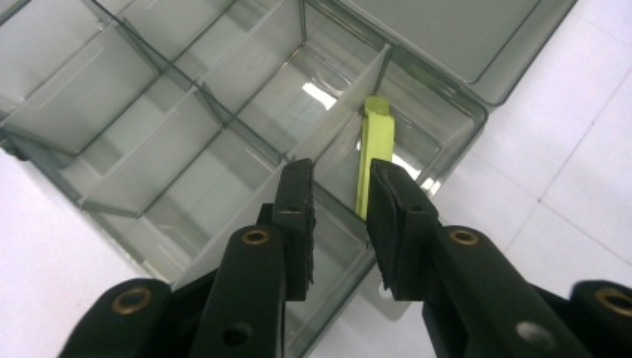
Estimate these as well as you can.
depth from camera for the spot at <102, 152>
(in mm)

167 mm

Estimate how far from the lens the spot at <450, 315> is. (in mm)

62 mm

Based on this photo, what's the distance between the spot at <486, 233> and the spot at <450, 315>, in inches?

4.3 in

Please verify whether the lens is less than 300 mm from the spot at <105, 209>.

yes

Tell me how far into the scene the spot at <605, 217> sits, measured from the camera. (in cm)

15.5 cm

